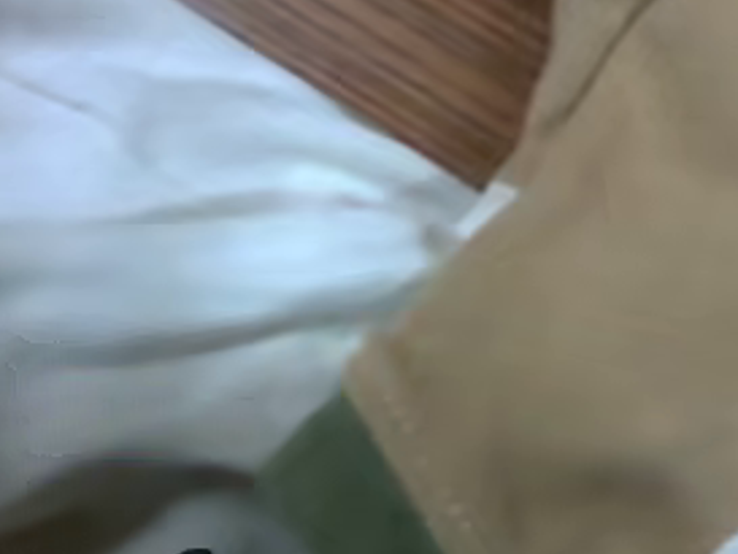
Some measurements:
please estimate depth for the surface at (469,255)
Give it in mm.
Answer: 129 millimeters
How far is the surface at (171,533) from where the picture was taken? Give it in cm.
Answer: 12.9 centimeters
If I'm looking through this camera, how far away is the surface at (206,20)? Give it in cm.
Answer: 14.2 centimeters
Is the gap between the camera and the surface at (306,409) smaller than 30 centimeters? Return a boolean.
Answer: True
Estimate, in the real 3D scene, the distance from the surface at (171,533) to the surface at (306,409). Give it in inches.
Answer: 1.0 inches
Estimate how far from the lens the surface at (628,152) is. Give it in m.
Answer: 0.127 meters
